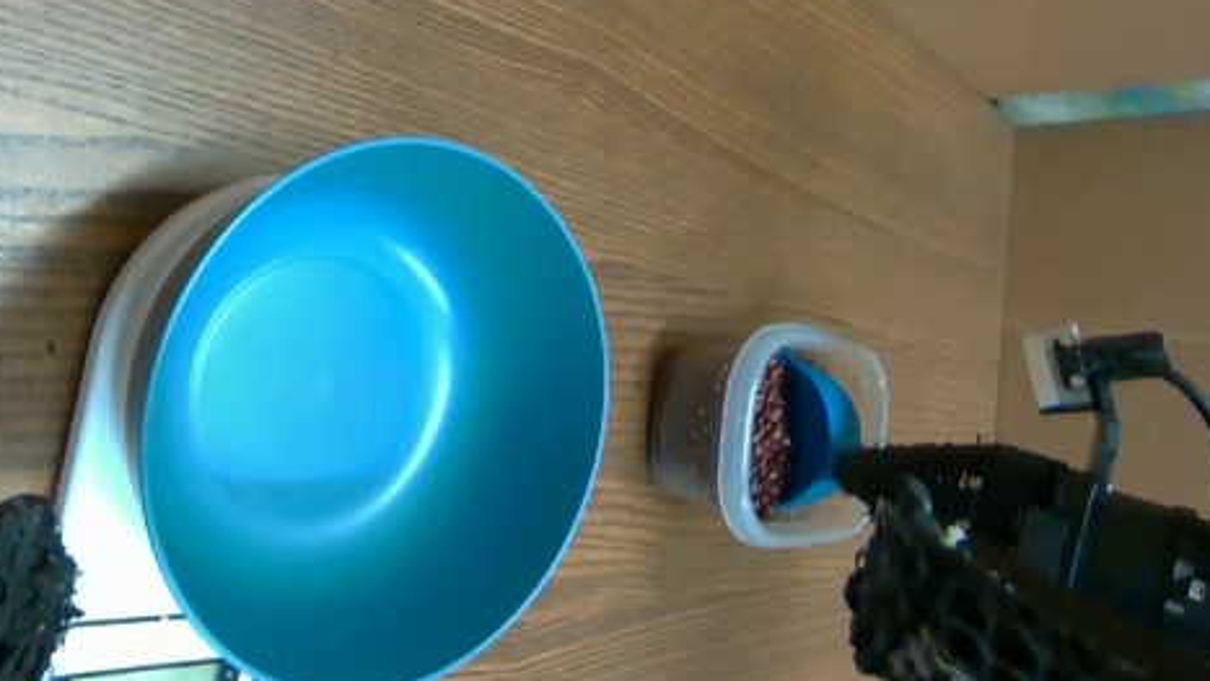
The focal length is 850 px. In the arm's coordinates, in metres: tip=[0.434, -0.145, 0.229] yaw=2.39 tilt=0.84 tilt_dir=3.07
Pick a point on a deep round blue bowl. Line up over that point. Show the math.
Deep round blue bowl: pixel (371, 438)
Where the gripper would land: (2, 365)
Gap right in the picture: about 0.116 m
Gap up in the picture: about -0.030 m
Picture right, in the arm's axes = (cos(yaw), sin(yaw)) = (cos(2.39), sin(2.39)) = (-0.731, 0.683)
Picture up, in the arm's axes = (-sin(yaw), cos(yaw)) = (-0.683, -0.731)
Move = gap right * picture right + gap up * picture up = 0.116 * (-0.731, 0.683) + (-0.030) * (-0.683, -0.731) = (-0.064, 0.101) m
Goal = tip + move = (0.434, -0.145) + (-0.064, 0.101) = (0.370, -0.044) m
Distance to move = sqrt((-0.064)^2 + 0.101^2) = 0.120 m
Lined up to begin with (within 0.02 m)? 0.120 >= 0.02, so no
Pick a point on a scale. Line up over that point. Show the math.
Scale: pixel (136, 661)
Where the gripper would land: (2, 365)
Gap right in the picture: about 0.038 m
Gap up in the picture: about -0.100 m
Picture right, in the arm's axes = (cos(yaw), sin(yaw)) = (cos(2.39), sin(2.39)) = (-0.731, 0.683)
Picture up, in the arm's axes = (-sin(yaw), cos(yaw)) = (-0.683, -0.731)
Move = gap right * picture right + gap up * picture up = 0.038 * (-0.731, 0.683) + (-0.100) * (-0.683, -0.731) = (0.041, 0.099) m
Goal = tip + move = (0.434, -0.145) + (0.041, 0.099) = (0.475, -0.046) m
Distance to move = sqrt(0.041^2 + 0.099^2) = 0.107 m
Lined up to begin with (within 0.02 m)? 0.107 >= 0.02, so no
